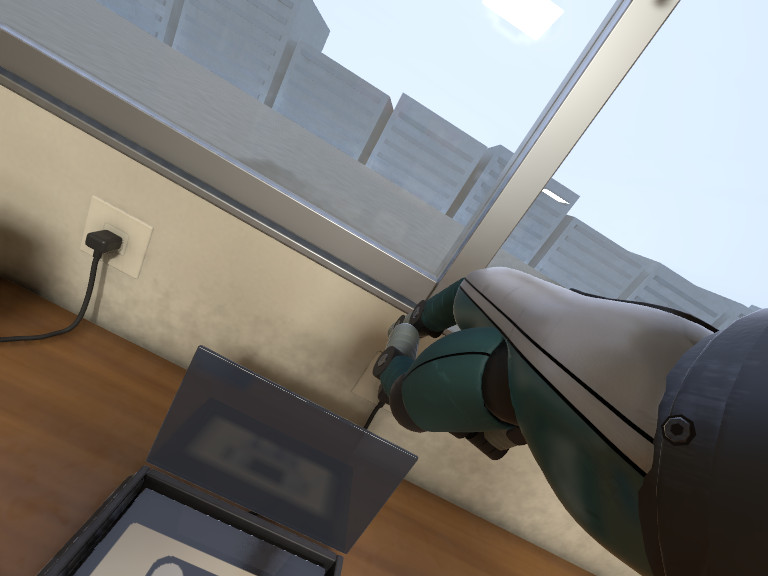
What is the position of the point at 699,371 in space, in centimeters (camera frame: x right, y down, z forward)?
(4.3, 1.1, 4.5)

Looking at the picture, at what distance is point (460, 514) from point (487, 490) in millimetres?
58

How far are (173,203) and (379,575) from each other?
20.48 inches

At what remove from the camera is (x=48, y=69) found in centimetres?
38.3

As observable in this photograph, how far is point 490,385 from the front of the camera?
0.275 feet

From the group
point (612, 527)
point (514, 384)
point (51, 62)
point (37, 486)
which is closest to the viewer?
point (612, 527)

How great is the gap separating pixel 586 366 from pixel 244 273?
17.36 inches

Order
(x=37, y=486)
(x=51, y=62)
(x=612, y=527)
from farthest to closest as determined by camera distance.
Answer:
(x=51, y=62) > (x=37, y=486) > (x=612, y=527)

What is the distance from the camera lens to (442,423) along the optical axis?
0.100 m

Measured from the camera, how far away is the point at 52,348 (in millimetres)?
417

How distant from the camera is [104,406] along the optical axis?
1.284ft

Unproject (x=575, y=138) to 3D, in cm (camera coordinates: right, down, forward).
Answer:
(21.3, -16.6, 36.6)

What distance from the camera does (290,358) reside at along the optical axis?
1.570ft

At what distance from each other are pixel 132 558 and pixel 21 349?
31.0 centimetres

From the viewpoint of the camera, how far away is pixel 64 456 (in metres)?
0.333

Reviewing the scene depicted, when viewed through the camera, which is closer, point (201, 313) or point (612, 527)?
point (612, 527)

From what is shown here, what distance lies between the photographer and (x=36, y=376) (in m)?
0.381

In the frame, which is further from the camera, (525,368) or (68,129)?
(68,129)

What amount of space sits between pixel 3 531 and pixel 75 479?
54mm

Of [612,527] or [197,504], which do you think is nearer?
[612,527]

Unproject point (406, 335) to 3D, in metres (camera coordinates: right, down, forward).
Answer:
(0.011, 0.024, 0.167)

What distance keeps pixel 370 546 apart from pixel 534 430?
18.14 inches

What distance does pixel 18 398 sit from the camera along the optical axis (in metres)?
0.354
